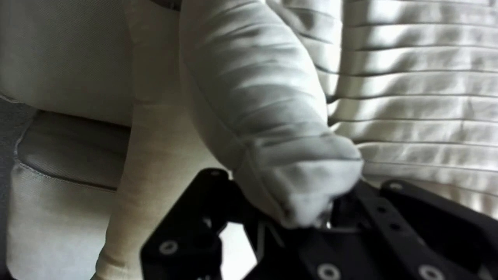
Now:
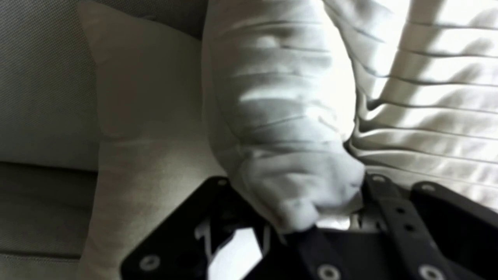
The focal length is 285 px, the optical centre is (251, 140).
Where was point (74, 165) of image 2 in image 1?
[111, 119]
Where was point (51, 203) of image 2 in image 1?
[94, 148]
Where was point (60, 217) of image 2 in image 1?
[101, 159]
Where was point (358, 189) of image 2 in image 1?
moved
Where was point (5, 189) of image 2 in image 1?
[61, 134]
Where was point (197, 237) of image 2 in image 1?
on the gripper
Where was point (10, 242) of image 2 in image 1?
[66, 172]
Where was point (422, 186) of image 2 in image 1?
moved
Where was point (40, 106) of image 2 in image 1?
[86, 71]
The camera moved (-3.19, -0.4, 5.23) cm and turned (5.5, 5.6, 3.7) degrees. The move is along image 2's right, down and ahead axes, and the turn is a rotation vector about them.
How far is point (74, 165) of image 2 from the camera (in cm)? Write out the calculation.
In image 1: (111, 119)
Lens distortion: small
With the camera's turn undone = (111, 119) rotated by (-5.5, -5.6, -3.7) degrees = (74, 156)
Parallax in y = 156 - 165 = -9 px, too small to triangulate
Estimated depth: about 27.5 cm
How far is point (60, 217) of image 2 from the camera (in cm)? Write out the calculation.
In image 1: (101, 159)
Lens distortion: small
With the camera's turn undone = (101, 159) rotated by (-5.5, -5.6, -3.7) degrees = (64, 200)
Parallax in y = 200 - 217 = -17 px
Pixels from centre = 200 - 140 = 60 px
Depth = (focal length * move down - pixels from centre * move ahead) / parallax = (285 * (-0.4) - 60 * 5.23) / (-17) = (-114 - 313.8) / (-17) = -427.8 / (-17) = 25.2 cm
